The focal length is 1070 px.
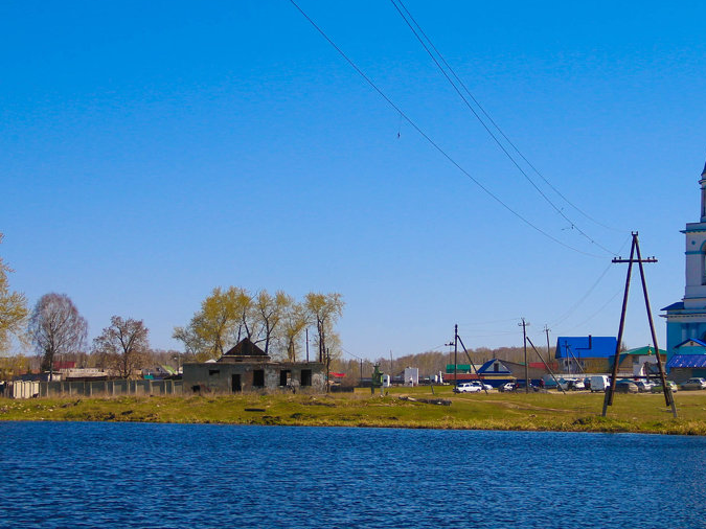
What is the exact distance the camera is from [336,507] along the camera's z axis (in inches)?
1348

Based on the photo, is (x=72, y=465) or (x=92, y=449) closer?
(x=72, y=465)

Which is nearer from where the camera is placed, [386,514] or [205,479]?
[386,514]

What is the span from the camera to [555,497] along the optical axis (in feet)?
124

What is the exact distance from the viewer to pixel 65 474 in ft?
142

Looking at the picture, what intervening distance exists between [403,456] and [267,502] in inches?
808

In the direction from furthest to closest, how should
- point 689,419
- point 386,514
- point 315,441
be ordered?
point 689,419, point 315,441, point 386,514

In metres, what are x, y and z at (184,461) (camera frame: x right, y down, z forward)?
(-8.01, 9.38, 50.30)

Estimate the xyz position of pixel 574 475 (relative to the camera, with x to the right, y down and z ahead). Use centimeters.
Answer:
(948, 903, 4563)

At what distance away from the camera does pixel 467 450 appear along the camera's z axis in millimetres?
59503

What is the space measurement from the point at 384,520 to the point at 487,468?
690 inches

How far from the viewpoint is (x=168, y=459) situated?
51397 mm

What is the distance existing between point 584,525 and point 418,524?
16.0 ft

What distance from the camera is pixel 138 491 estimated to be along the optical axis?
37.5 meters

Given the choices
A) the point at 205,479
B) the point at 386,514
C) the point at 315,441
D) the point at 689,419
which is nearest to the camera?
the point at 386,514

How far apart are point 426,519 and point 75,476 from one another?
16967mm

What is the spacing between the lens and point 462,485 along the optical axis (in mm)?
41261

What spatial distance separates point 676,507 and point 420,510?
871 cm

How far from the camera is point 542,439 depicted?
6766 centimetres

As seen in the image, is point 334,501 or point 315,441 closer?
point 334,501

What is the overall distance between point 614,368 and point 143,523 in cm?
5404

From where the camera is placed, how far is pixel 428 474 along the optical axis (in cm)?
4567

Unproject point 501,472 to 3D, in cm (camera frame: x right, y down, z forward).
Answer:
(654, 917, 4696)
